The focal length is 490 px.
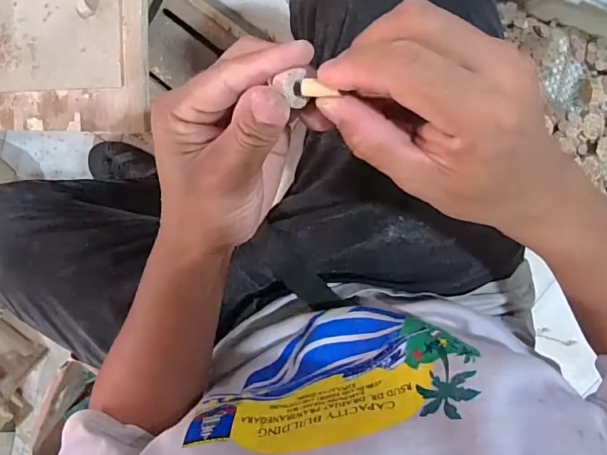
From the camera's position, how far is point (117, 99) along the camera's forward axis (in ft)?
1.245

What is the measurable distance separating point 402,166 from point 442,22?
0.066 m

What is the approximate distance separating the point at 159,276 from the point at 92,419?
15.0 centimetres

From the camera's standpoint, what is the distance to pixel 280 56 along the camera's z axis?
21.3 centimetres

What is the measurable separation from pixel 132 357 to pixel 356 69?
0.836ft

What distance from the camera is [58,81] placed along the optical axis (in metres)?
0.381

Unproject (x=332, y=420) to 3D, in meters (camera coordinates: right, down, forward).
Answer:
(0.019, 0.115, 0.272)

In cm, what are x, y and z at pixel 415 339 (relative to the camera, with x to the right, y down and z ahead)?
(7.4, 7.4, 31.0)

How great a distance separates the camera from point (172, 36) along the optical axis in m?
0.790

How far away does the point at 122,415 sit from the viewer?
1.160ft

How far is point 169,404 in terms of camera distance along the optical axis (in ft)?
1.148

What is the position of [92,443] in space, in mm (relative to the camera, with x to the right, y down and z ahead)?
(-156, 167, 317)

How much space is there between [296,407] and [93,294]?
0.850 feet

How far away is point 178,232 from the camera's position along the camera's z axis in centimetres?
26.8

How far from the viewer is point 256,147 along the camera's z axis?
231 millimetres

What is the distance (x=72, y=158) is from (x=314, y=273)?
31.94 inches

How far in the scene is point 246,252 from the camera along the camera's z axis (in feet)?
1.381
